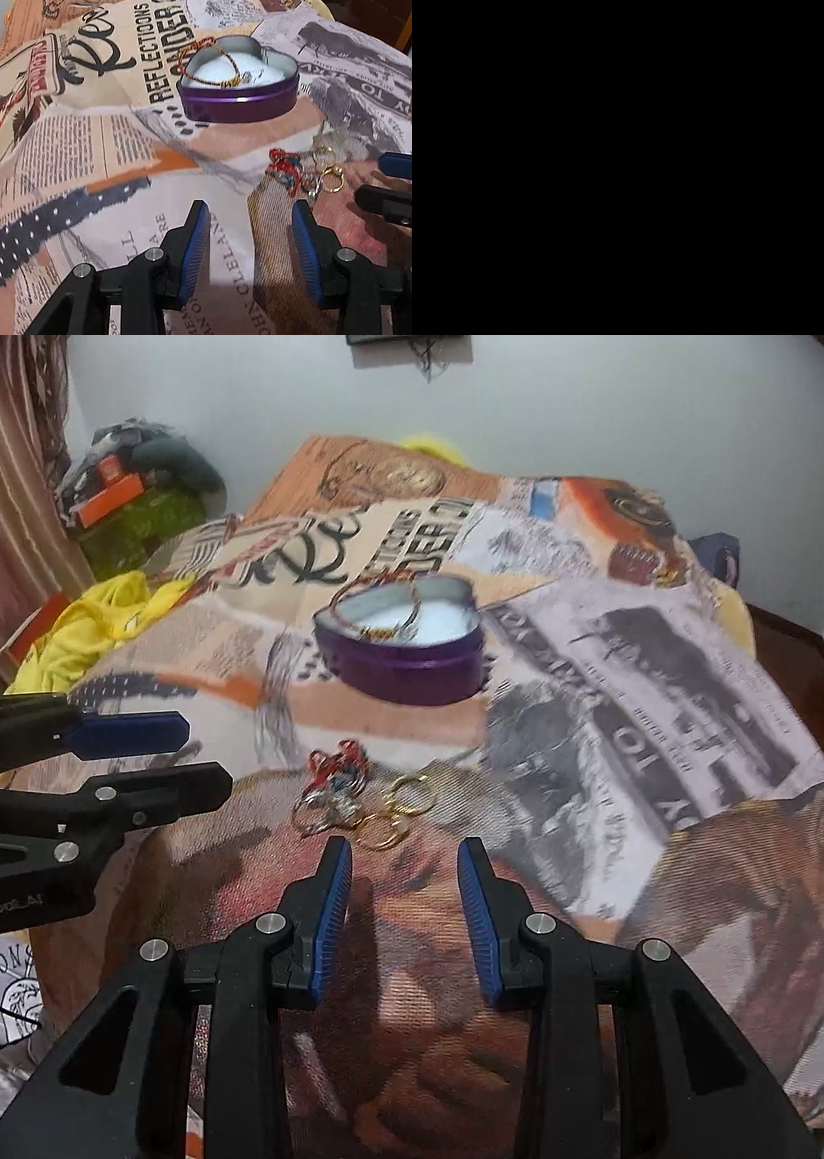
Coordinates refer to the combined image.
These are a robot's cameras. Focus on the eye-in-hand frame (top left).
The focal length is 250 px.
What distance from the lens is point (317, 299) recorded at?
0.065 m

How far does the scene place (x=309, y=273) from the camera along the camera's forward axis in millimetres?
78

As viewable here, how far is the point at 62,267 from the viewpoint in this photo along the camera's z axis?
12.1 cm

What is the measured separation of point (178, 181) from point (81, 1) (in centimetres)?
50.8

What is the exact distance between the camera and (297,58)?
24.9cm

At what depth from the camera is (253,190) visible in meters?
0.161

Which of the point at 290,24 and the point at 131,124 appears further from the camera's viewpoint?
the point at 290,24

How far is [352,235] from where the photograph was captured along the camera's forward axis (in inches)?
5.32

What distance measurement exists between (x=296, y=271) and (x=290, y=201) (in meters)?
0.051

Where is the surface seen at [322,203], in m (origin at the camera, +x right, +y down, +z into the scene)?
(0.076, 0.026, 0.152)

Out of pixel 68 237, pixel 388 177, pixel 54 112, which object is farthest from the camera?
pixel 54 112

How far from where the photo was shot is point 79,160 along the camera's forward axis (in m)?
0.156

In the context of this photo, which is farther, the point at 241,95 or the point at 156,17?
the point at 156,17

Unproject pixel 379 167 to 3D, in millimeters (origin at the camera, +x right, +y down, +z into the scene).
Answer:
(123, 2, 148)

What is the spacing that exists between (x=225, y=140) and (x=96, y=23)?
27.7 centimetres

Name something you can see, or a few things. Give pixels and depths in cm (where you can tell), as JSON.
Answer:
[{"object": "purple heart-shaped tin", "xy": [239, 104], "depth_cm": 18.4}, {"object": "red-and-gold bracelet", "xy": [207, 62]}, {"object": "newspaper-print blanket", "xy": [129, 143], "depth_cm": 16.9}]

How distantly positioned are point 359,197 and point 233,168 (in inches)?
3.45

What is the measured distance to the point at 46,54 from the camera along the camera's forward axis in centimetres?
30.0
